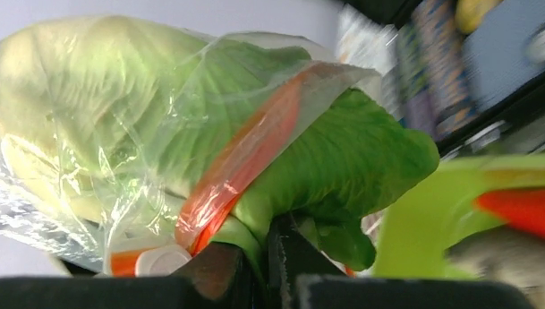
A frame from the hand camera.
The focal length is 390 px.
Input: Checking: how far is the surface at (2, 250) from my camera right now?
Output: 602 mm
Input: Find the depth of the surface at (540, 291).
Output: 267 mm
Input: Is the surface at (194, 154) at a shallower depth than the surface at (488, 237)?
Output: yes
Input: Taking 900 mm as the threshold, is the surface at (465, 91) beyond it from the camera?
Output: no
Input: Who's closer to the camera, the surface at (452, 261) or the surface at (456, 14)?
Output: the surface at (452, 261)
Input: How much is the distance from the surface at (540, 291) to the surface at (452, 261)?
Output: 77 mm
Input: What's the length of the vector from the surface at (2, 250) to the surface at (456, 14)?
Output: 727 mm
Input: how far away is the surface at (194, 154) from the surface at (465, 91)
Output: 350 mm
